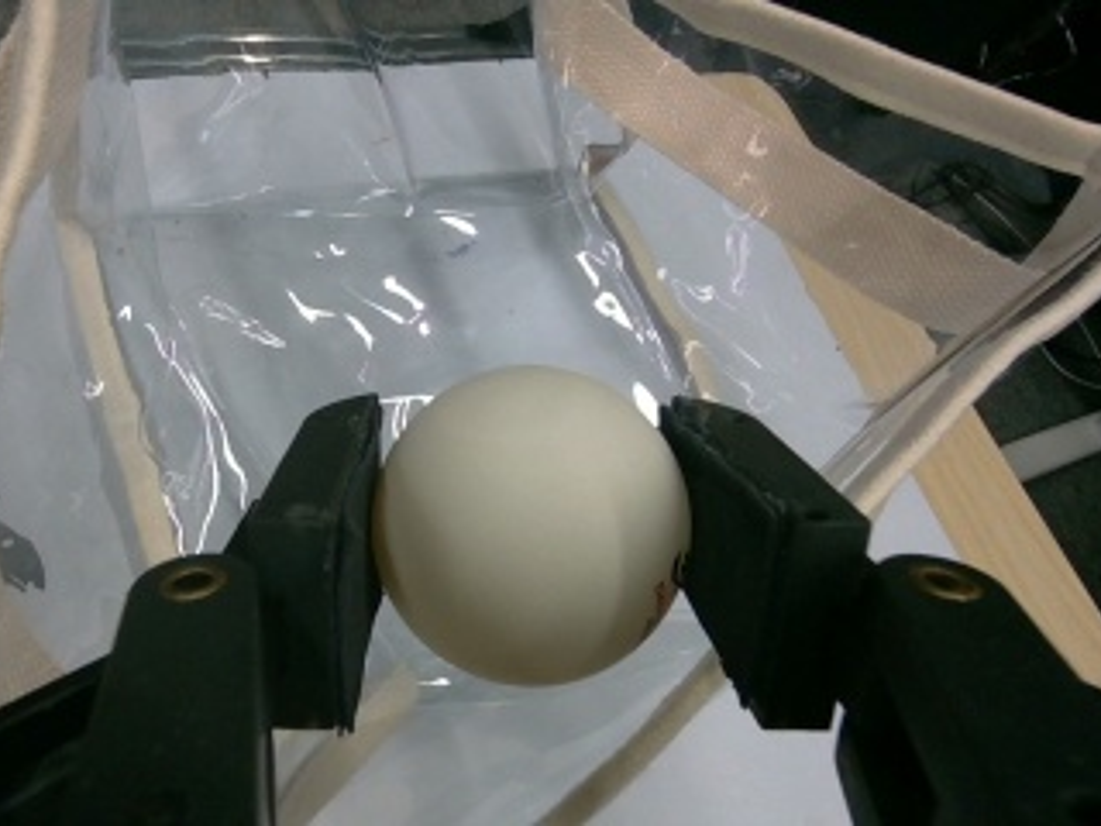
[request] How wide do my fingers need to spread to hold the smooth cream-white plastic ball seen at (531, 493)?
[reply] 3.6 cm, roughly.
[request] So which is further, the bag seen at (242, 235) or the smooth cream-white plastic ball seen at (531, 493)?
[reply] The bag.
[request] What's the length of the vector from the bag seen at (242, 235) to the smooth cream-white plastic ball seen at (531, 493)?
[reply] Roughly 25.9 cm in a straight line.
